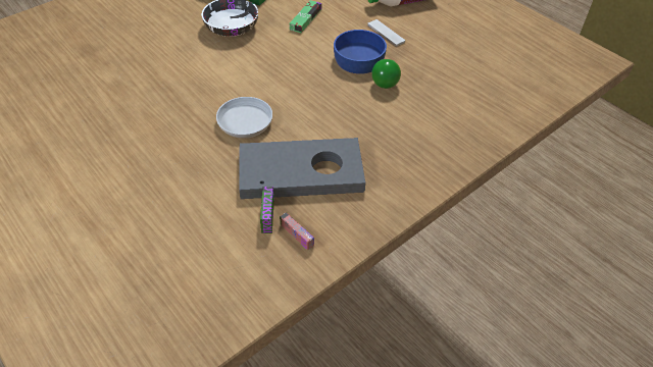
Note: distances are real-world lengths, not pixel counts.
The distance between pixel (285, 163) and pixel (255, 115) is 124 millimetres.
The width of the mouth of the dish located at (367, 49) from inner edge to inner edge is 81 millimetres.
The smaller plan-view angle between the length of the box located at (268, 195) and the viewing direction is 2°.
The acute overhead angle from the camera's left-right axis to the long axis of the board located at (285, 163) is 5°.
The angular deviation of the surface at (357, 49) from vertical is 90°.
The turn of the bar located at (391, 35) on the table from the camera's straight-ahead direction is 38°.
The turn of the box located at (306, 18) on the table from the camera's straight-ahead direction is 24°.
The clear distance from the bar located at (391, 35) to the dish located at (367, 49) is 33 millimetres.
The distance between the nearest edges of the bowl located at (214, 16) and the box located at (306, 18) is 54 millimetres.
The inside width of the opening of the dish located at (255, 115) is 79 millimetres.
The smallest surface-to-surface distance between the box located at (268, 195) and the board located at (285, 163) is 5 millimetres.
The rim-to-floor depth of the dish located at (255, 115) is 11 millimetres.
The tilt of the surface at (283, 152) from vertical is 90°.
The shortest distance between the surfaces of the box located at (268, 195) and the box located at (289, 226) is 9 millimetres.
